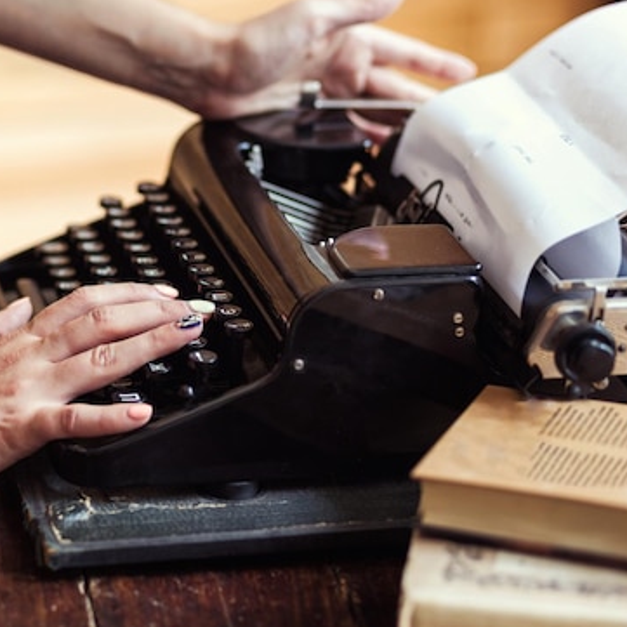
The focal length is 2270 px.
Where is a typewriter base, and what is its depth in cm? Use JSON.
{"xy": [195, 513], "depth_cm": 108.0}
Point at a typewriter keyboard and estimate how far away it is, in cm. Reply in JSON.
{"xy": [167, 263], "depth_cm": 126.0}
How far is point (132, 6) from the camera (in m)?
1.358
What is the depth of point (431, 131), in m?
1.217
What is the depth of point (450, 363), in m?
1.086
